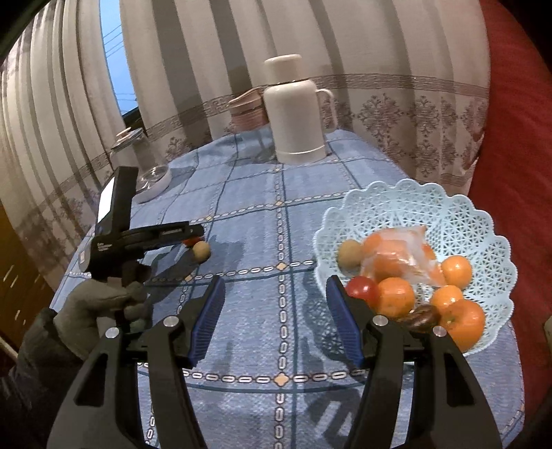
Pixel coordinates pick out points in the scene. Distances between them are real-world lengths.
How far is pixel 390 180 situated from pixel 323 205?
14.0 centimetres

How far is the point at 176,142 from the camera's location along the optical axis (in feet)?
2.096

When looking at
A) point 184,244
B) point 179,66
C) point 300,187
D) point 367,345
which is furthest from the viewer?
point 179,66

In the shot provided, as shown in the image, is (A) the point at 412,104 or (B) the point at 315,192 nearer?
(B) the point at 315,192

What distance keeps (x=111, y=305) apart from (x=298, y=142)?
432mm

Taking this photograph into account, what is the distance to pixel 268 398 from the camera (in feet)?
0.423

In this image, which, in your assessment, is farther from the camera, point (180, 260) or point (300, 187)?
point (300, 187)

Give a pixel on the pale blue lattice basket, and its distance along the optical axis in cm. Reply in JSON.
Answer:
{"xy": [449, 214], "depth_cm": 19.5}

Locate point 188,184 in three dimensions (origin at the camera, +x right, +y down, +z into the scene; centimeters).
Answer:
(-21.5, -10.6, 50.1)

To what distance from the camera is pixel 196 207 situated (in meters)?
0.393

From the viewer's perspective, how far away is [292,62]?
329mm

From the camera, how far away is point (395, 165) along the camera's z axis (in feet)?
1.253

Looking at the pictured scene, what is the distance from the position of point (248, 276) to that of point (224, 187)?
241 mm

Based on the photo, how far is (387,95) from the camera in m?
0.548

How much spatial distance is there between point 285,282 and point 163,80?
2.336 ft

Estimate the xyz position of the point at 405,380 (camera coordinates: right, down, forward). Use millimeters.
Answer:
(106, 123, 110)

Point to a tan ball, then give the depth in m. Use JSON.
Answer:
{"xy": [201, 250], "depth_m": 0.273}

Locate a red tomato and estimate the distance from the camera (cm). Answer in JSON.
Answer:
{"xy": [362, 288], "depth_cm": 15.1}

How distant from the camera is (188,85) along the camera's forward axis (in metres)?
0.537

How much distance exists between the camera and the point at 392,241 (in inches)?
6.71
